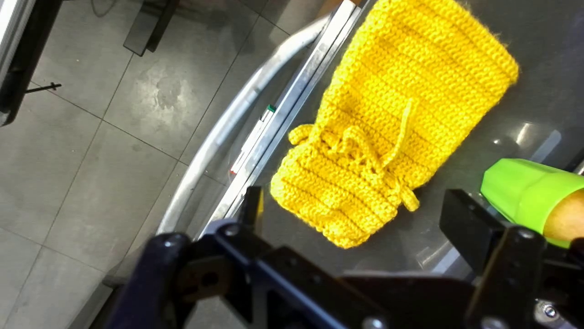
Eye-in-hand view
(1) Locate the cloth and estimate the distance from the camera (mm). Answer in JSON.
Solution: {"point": [405, 82], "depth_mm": 347}
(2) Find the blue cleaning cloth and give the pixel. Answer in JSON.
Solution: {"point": null}
